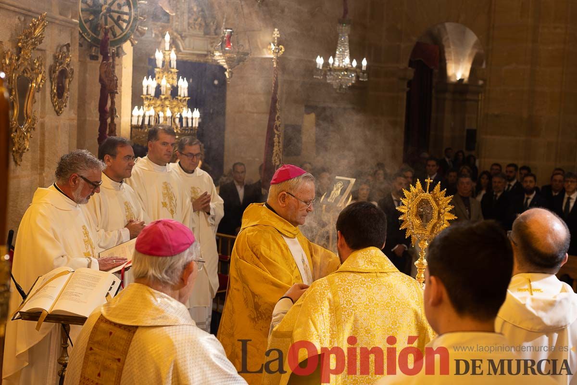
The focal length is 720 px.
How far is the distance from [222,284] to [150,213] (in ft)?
4.16

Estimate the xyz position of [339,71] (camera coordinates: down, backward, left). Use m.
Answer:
(-1.84, -10.88, -0.78)

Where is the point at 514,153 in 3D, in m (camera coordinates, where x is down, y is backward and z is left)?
(-0.72, -13.33, -4.22)

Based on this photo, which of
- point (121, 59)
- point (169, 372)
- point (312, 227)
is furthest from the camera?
point (121, 59)

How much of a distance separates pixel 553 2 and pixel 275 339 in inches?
457

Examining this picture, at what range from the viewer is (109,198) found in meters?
6.07

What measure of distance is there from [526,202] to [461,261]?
8.58 metres

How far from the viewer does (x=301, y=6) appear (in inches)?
495

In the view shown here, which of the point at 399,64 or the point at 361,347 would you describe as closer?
the point at 361,347

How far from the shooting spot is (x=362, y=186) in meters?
8.71

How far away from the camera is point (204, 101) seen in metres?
12.1

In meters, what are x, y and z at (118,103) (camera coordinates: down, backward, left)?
(-1.14, -9.16, 2.18)

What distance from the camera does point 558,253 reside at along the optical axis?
3086mm

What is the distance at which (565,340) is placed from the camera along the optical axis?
10.3 ft

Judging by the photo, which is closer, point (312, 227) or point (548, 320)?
point (548, 320)

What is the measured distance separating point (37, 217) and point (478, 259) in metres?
3.51

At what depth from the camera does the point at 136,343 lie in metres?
2.61

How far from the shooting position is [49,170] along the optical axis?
22.6 ft

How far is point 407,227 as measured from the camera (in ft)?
14.2

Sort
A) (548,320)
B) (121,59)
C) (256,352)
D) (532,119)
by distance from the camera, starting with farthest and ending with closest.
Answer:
(532,119), (121,59), (256,352), (548,320)

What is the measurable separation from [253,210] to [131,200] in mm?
2359

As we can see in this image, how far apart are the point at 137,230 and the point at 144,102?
3.24 meters

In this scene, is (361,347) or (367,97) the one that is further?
(367,97)
